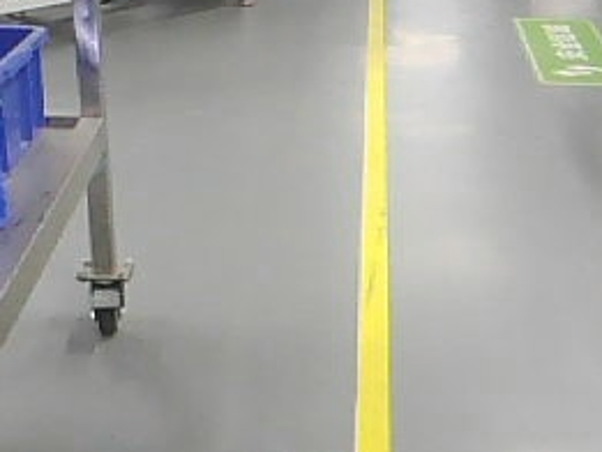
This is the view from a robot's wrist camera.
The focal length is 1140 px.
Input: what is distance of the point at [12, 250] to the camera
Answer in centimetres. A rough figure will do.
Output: Roughly 145 centimetres from the viewpoint.
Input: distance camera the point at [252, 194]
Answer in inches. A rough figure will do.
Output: Around 103 inches.
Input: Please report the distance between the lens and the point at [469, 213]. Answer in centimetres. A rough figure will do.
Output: About 255 centimetres from the camera.
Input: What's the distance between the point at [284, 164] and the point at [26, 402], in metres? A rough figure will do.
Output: Close to 1.13 metres.
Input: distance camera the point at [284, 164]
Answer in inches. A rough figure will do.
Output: That's 110 inches.
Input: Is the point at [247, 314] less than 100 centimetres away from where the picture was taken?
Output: no
